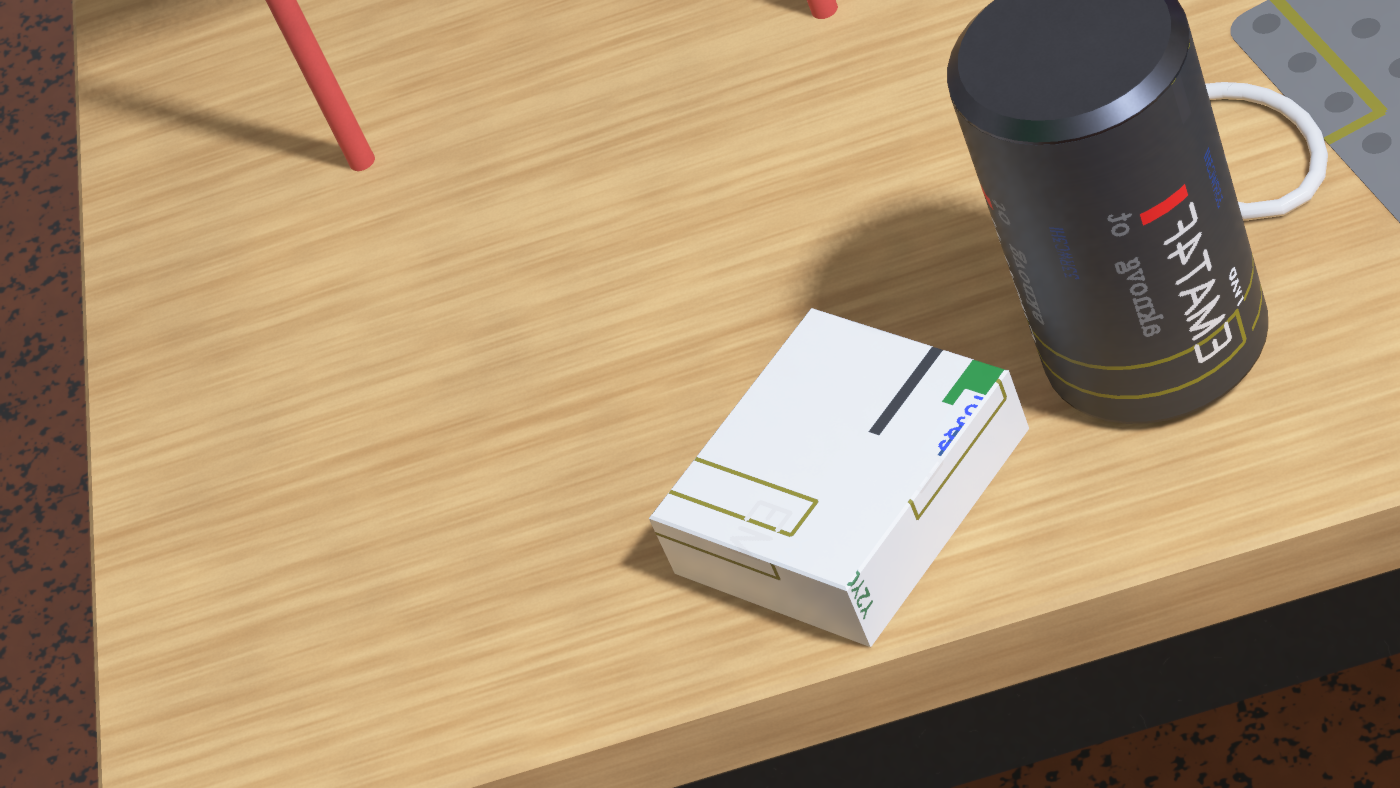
Compute the depth difference, the surface at (1281, 612) minus the surface at (971, 89). No need to be exact. Tell me briefly. 112 centimeters more distance.
How much distance separates the camera from the can @ (1111, 201)? No need to be exact. Tell me briefly. About 102 centimeters.
camera distance: the surface at (358, 124) less than the box @ (840, 475)? Return a boolean. False
I'd like to know the distance between the can @ (1111, 201) and the box @ (840, 475). No need to be exact. Tell me briefly. About 11 centimeters.
